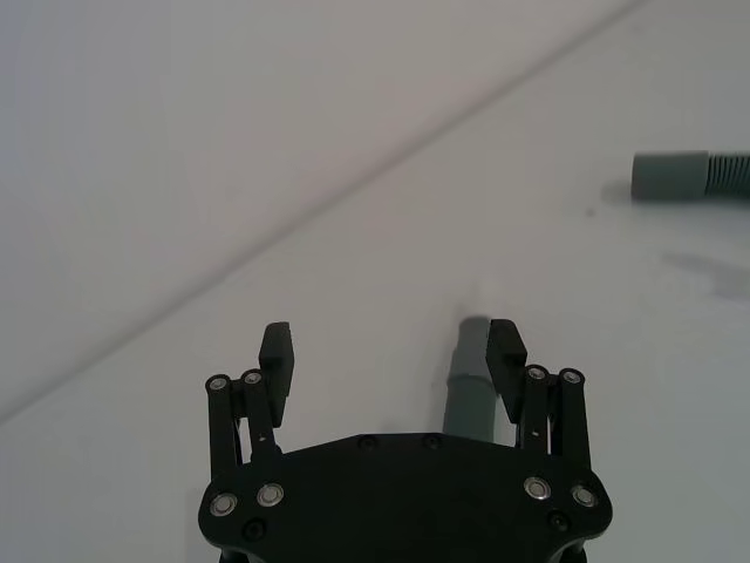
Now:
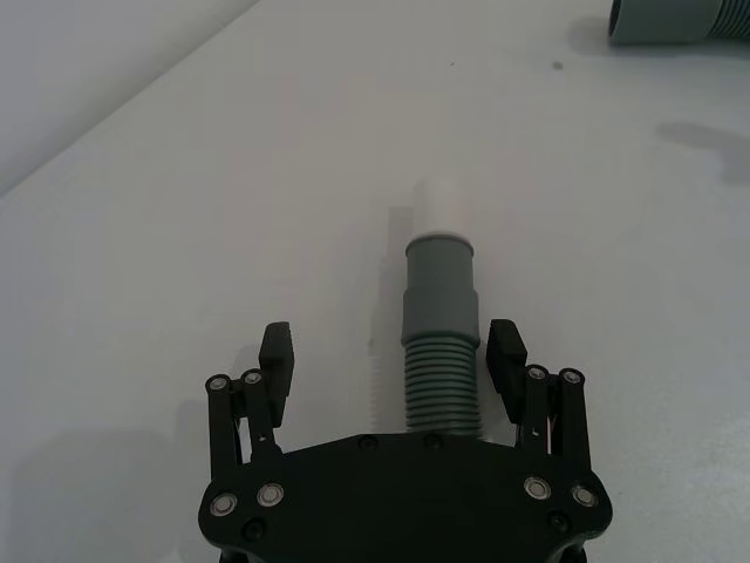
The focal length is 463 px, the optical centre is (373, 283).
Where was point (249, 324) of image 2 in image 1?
[351, 369]
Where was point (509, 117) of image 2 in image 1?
[547, 248]
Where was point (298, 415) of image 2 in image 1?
[373, 427]
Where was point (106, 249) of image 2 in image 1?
[273, 318]
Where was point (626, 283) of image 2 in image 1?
[622, 364]
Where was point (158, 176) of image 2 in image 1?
[309, 278]
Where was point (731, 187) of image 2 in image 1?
[724, 301]
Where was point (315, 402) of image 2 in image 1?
[385, 420]
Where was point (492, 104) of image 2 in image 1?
[536, 239]
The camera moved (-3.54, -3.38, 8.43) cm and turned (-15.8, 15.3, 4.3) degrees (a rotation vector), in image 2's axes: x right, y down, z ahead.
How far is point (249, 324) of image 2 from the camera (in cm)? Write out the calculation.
Same point in image 1: (351, 369)
Lens distortion: small
With the camera's turn undone = (351, 369) rotated by (15.8, -15.3, -4.3) degrees = (225, 247)
Parallax in y = 247 - 324 = -77 px
Pixels from centre = 247 - 283 = -36 px
Depth = (focal length * move down - pixels from centre * move ahead) / parallax = (463 * (-3.38) - (-36) * 8.43) / (-77) = (-1564.94 - (-303.48)) / (-77) = -1261.46 / (-77) = 16.4 cm
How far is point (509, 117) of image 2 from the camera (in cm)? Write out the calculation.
Same point in image 1: (547, 248)
Lens distortion: small
With the camera's turn undone = (547, 248) rotated by (15.8, -15.3, -4.3) degrees = (414, 111)
Parallax in x = 414 - 509 = -95 px
Pixels from centre = 414 - 373 = 41 px
Depth = (focal length * move right - pixels from centre * move ahead) / parallax = (463 * (-3.54) - 41 * 8.43) / (-95) = (-1639.02 - 345.63) / (-95) = -1984.65 / (-95) = 20.9 cm
